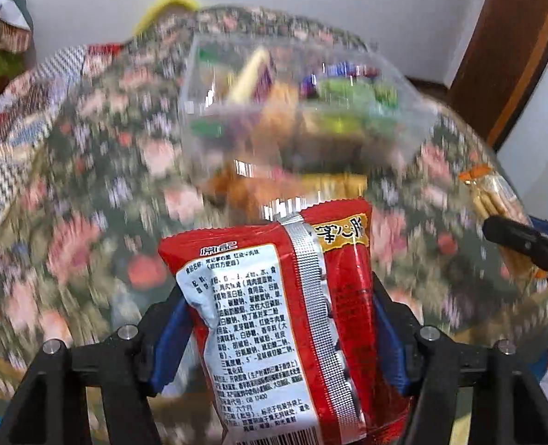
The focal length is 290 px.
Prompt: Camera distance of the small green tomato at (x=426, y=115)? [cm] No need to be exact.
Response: I can't find the small green tomato in this picture.

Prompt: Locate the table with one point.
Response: (x=63, y=228)

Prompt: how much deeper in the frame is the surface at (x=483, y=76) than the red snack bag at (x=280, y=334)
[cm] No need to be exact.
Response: 137 centimetres

